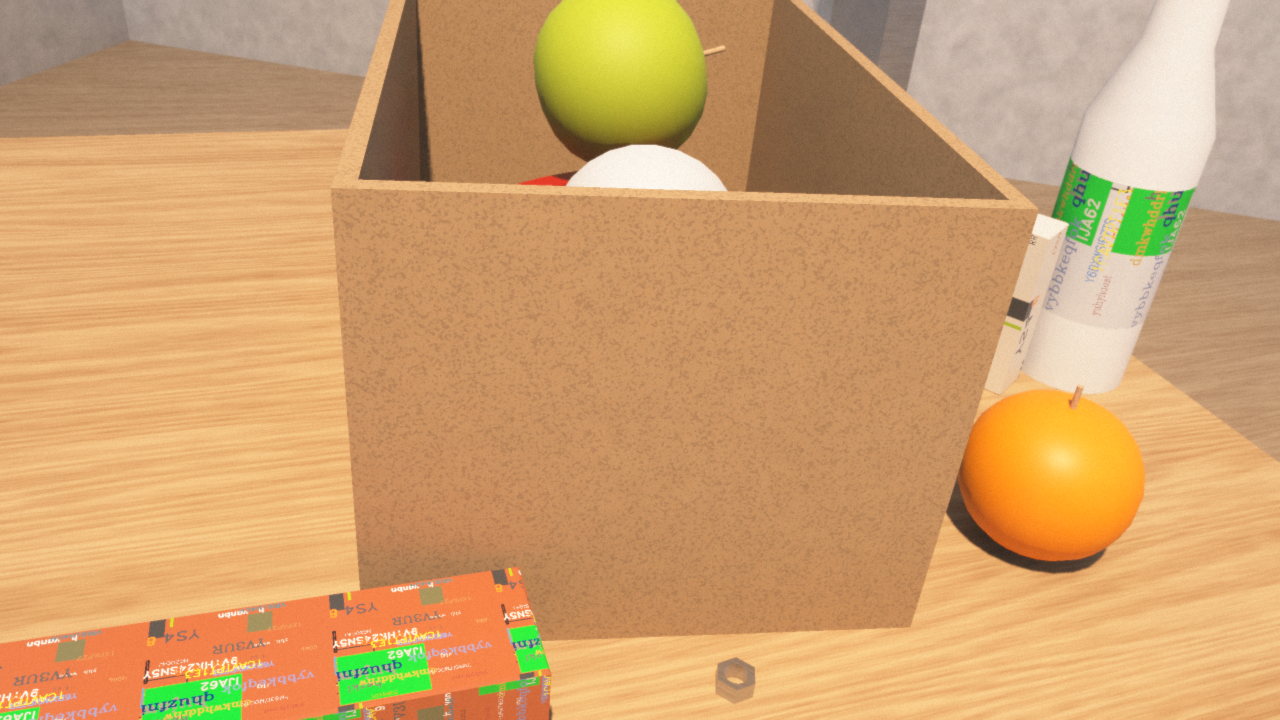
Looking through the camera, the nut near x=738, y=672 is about 35.9 centimetres away.
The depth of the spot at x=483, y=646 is 31.2 centimetres.
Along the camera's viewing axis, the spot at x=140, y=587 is 37.3 centimetres out.
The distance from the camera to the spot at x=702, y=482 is 33.9 centimetres.
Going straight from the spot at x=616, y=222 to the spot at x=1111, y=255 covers 32.7 centimetres.
